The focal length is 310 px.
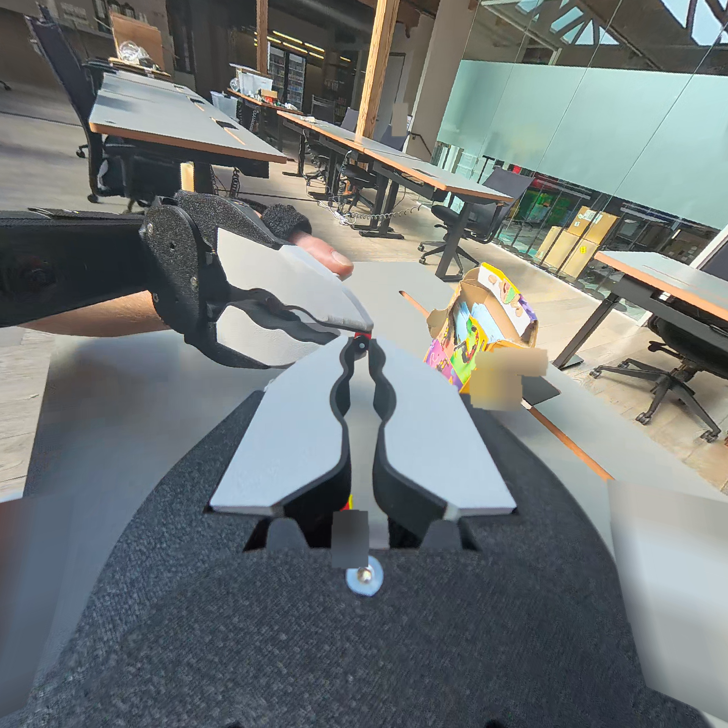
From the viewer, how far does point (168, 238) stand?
17.0 centimetres

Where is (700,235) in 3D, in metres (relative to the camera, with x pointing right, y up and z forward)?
(2.935, 1.118, 2.661)

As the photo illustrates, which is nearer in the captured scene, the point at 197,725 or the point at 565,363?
the point at 197,725

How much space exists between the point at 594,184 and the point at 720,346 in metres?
2.921

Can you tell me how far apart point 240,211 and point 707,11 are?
4506 millimetres

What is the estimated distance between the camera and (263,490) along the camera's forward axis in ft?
0.216

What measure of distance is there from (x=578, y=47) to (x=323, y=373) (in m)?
4.975

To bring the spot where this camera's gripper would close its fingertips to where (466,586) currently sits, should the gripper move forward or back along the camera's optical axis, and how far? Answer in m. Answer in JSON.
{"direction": "back", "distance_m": 0.095}

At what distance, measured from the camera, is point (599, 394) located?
1907mm

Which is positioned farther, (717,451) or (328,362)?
(717,451)

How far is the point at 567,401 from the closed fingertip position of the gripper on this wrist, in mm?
527

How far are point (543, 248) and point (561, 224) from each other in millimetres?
326

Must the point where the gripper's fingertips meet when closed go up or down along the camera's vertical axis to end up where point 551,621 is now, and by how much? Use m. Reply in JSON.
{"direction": "down", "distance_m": 0.048}

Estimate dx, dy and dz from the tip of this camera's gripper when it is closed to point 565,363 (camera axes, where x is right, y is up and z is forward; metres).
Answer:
(1.320, -0.004, 1.860)

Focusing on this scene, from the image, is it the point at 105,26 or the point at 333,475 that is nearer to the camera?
the point at 333,475

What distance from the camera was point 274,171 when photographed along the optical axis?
4734 millimetres

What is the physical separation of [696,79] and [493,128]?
6.522ft

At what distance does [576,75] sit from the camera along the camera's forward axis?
318.9 centimetres

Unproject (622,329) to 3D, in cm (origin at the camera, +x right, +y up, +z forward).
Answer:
(242.9, 32.7, 287.5)

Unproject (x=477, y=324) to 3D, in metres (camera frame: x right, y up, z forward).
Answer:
(0.120, 0.042, 0.325)

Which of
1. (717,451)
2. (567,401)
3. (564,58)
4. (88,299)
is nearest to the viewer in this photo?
(88,299)

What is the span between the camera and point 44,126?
12.139 ft

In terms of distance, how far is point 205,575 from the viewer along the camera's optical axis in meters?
0.049

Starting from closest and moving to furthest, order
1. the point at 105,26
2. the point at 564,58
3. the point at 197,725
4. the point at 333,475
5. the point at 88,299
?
the point at 197,725 → the point at 333,475 → the point at 88,299 → the point at 564,58 → the point at 105,26

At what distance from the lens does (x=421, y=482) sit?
2.67 inches

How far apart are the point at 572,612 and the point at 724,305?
1808 mm

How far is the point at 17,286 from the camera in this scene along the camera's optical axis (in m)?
0.127
